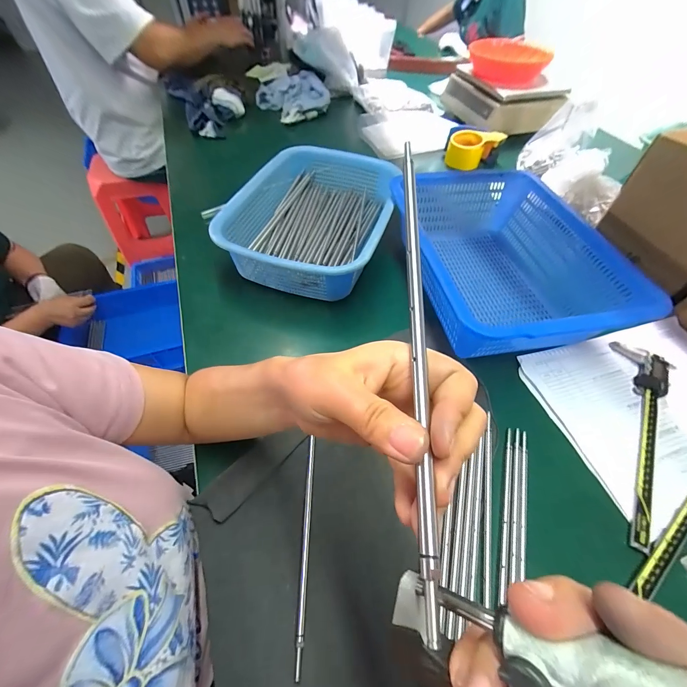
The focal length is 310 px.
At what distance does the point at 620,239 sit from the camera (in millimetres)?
541

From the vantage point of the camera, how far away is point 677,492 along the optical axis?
337 millimetres

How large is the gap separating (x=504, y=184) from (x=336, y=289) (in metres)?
0.362

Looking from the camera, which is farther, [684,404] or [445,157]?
[445,157]

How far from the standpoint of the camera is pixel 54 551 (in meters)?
0.165

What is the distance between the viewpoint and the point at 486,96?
2.506 feet

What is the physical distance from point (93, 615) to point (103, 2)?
3.377 feet

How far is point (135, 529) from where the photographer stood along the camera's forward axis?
0.670 feet

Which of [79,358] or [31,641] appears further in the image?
[79,358]

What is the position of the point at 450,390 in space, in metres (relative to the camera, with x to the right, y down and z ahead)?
(0.050, 0.022, 0.145)

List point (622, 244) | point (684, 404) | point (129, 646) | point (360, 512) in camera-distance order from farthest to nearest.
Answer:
1. point (622, 244)
2. point (684, 404)
3. point (360, 512)
4. point (129, 646)

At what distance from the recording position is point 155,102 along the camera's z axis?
86.2 centimetres

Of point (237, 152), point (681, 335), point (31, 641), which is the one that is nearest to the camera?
point (31, 641)

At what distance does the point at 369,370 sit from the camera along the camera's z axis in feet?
0.536

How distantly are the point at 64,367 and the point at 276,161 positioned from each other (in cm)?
49.6

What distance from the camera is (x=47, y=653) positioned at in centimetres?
14.9

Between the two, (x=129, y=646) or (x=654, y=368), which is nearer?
(x=129, y=646)

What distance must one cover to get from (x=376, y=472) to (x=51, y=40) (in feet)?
3.908

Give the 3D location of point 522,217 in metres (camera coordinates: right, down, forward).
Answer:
(0.323, -0.228, 0.558)

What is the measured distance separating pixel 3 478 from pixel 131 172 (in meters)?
1.138

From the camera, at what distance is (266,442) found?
35.9 cm

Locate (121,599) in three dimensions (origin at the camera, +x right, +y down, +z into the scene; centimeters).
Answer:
(-13.2, 15.2, 18.3)

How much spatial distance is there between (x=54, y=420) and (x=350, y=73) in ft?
3.620
